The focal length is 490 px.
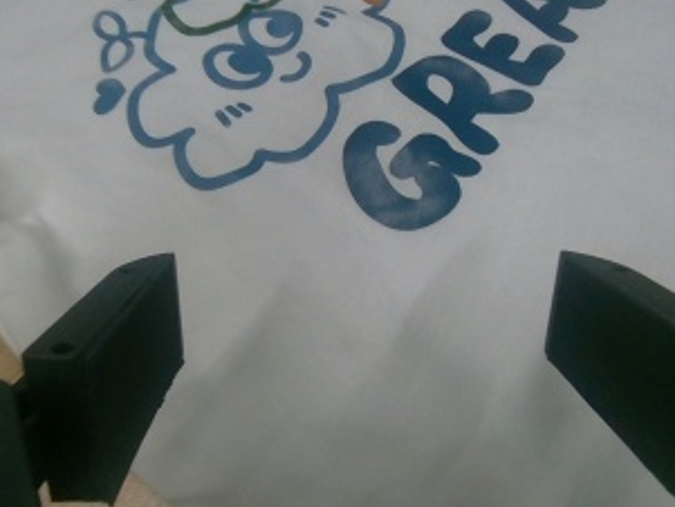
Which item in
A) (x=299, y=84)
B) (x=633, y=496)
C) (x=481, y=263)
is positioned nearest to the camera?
(x=633, y=496)

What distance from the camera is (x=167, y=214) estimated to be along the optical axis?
14.5 centimetres

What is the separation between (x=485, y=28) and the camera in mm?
174

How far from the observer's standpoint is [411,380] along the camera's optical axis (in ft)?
0.405

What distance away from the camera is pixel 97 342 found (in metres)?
0.067

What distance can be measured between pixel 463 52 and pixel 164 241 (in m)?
0.118

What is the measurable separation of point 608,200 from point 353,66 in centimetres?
9.1

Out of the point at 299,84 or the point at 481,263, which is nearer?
the point at 481,263

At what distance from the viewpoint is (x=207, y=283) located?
0.136 metres

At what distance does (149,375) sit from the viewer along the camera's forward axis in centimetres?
8.2

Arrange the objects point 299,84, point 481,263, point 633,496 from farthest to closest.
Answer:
point 299,84
point 481,263
point 633,496

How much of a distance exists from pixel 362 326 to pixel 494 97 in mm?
89

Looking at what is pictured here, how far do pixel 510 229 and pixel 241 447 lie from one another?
0.093 meters

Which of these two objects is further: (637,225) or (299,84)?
(299,84)

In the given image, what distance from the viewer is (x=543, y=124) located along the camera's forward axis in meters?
0.156

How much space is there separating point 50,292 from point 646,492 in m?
0.159

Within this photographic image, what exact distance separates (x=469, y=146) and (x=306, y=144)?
0.051 metres

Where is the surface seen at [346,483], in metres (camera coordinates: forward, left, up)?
(0.114, -0.002, -0.054)

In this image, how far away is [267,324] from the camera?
130 millimetres

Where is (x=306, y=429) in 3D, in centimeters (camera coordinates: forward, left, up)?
(11.9, 0.8, -4.3)

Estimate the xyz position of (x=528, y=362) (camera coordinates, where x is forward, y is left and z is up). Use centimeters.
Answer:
(12.5, -4.8, -2.7)

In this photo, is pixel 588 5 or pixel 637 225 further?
pixel 588 5

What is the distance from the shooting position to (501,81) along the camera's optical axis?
0.536ft
